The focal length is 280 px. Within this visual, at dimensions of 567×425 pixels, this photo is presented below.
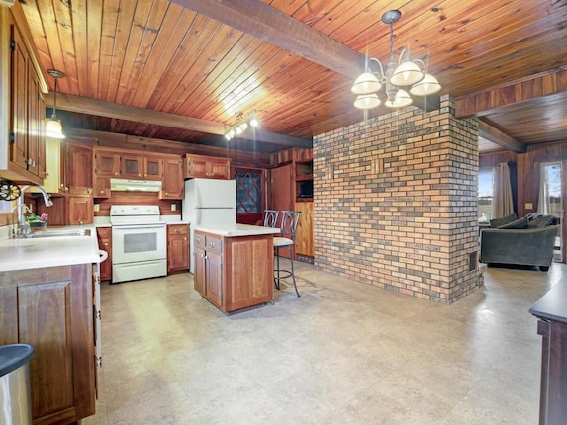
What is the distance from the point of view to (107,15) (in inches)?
74.9

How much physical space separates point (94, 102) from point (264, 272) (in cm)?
294

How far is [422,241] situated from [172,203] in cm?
424

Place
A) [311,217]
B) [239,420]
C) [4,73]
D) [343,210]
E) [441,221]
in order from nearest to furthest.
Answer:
[4,73], [239,420], [441,221], [343,210], [311,217]

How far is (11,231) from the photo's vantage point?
2.44 meters

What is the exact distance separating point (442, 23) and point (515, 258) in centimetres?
468

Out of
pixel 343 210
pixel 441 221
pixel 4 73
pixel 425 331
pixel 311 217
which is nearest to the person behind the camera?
pixel 4 73

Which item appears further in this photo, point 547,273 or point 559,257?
point 559,257

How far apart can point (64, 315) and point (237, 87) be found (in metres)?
2.59

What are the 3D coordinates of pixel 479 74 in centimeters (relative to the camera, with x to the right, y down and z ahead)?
(191, -135, 267)

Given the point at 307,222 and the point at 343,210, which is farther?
the point at 307,222

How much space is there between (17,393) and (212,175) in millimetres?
4228

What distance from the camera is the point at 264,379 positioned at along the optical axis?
1.83m

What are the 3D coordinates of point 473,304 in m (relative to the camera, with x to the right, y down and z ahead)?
(2.18, 1.06, 3.14)

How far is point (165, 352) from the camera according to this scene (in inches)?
85.9

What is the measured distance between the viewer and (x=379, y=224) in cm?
386

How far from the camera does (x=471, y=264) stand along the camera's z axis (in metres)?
3.58

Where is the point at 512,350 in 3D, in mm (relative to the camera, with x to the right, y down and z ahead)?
(1793, 1081, 2144)

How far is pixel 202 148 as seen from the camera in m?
5.75

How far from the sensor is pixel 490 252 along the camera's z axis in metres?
5.06

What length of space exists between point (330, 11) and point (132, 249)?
401 centimetres

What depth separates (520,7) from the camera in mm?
1770

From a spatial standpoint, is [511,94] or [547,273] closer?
[511,94]
